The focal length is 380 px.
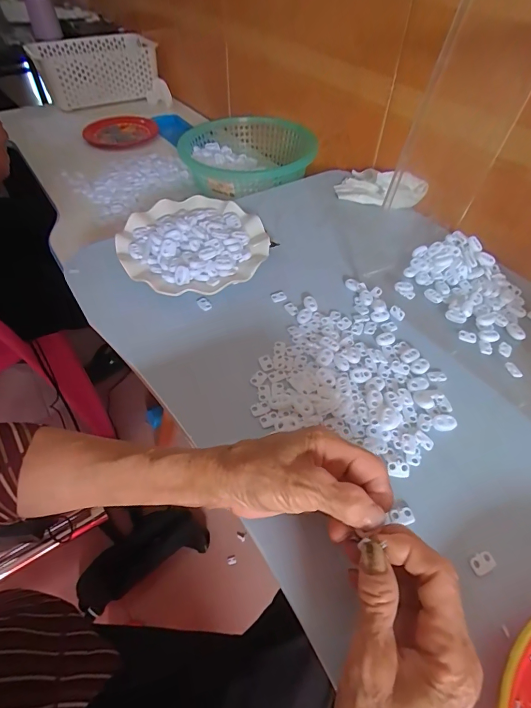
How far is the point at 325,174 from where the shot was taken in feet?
2.061

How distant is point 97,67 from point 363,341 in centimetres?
135.6

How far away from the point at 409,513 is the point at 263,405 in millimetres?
151

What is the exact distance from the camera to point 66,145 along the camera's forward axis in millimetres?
957

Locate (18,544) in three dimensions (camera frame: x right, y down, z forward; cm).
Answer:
(-48.3, 37.2, 74.7)

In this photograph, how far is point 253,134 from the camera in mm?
754

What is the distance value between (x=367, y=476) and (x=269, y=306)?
24.1 cm

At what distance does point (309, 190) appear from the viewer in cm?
61.1

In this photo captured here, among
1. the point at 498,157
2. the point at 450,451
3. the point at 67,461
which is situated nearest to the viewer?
the point at 67,461

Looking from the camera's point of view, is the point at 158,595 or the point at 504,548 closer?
the point at 504,548

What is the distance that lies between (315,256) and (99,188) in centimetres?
48.4

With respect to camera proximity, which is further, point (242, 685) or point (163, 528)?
point (163, 528)

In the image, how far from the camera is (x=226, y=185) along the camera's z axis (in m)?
0.624

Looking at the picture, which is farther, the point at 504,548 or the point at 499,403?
the point at 499,403

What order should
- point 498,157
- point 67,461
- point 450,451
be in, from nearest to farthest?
point 67,461 < point 450,451 < point 498,157

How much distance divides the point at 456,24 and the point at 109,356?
123.4 cm

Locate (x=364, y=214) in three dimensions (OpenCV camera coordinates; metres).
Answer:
(0.146, -0.206, 0.565)

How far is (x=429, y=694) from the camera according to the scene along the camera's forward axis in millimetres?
183

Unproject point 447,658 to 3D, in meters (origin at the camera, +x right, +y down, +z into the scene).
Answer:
(0.090, 0.152, 0.190)

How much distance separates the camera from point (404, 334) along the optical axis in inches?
16.58

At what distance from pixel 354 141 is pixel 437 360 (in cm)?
44.6

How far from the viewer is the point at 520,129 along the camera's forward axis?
1.337 feet

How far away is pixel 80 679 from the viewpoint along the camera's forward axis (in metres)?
0.334
